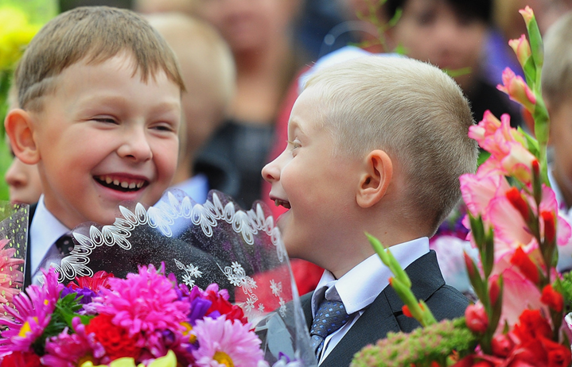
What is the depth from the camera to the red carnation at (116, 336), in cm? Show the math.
Opposite edges: (96, 315), (135, 358)
Physical size across the line of sight ≈ 4.6 cm
Size in pixels = √((135 − 96)² + (358 − 315)²) = 58 px
Focal length ≈ 3540 px
Distance from the camera = focal length × physical size ÷ size in pixels = 3540 × 4.6 ÷ 58 = 280.8 cm
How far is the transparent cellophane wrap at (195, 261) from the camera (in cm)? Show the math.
Opposite edges: (54, 264), (317, 366)
Physical size across the line of sight ≈ 23.4 cm
Size in pixels = √((317 − 54)² + (366 − 264)²) = 282 px
Distance from the camera = focal length × physical size ÷ size in pixels = 3540 × 23.4 ÷ 282 = 293.7 cm
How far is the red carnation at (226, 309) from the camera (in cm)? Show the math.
Opposite edges: (206, 311), (247, 322)
Physical size across the line of sight ≈ 3.5 cm
Size in pixels = √((247 − 206)² + (322 − 311)²) = 42 px
Distance from the camera = focal length × physical size ÷ size in pixels = 3540 × 3.5 ÷ 42 = 295.0 cm
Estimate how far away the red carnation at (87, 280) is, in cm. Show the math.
Opposite edges: (66, 286), (113, 274)
Physical size across the line of sight ≈ 4.0 cm
Size in pixels = √((113 − 66)² + (286 − 274)²) = 49 px
Distance from the camera = focal length × physical size ÷ size in pixels = 3540 × 4.0 ÷ 49 = 289.0 cm
